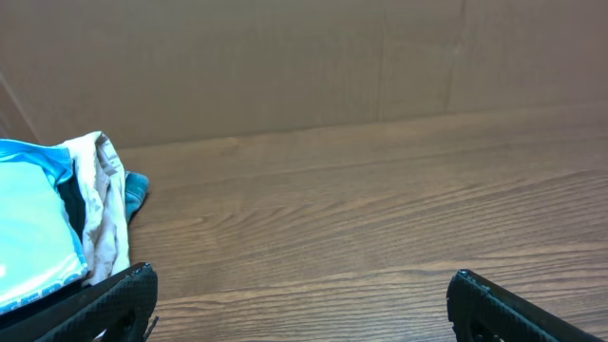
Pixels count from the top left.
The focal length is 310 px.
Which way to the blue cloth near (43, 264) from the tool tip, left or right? Should be left.
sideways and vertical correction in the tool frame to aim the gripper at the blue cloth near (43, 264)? The gripper should go 186 mm left and 83 mm down.
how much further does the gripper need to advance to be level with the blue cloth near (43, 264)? Around 95 mm to go.
